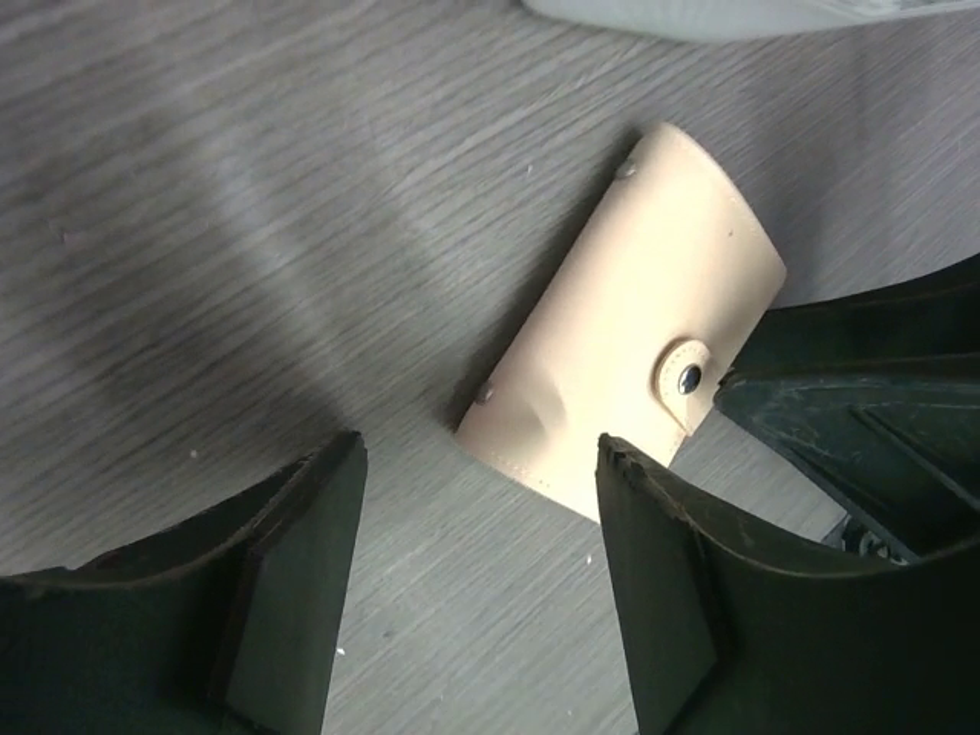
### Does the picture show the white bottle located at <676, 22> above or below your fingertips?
above

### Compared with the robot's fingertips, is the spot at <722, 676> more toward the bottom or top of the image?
bottom

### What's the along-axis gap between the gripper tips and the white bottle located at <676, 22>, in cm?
7.6 centimeters

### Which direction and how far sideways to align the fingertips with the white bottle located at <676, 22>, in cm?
4.9 centimeters to the right

